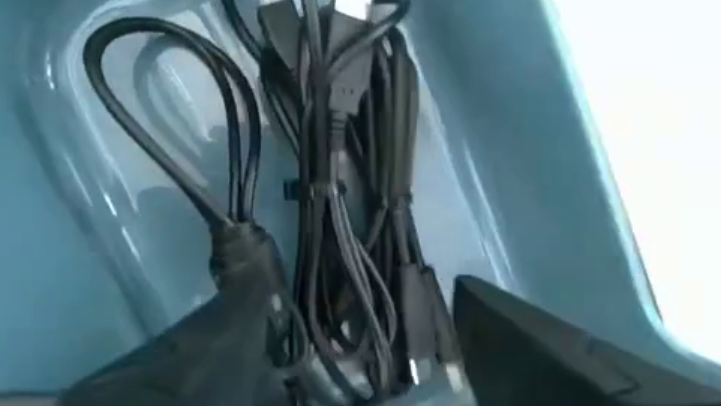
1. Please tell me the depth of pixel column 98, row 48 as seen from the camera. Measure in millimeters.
125mm
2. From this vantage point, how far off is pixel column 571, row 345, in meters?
0.074m
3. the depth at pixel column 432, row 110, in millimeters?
162mm
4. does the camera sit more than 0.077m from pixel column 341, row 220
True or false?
true
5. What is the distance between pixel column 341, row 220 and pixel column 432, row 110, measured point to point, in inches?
2.0in
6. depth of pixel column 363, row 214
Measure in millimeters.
153mm
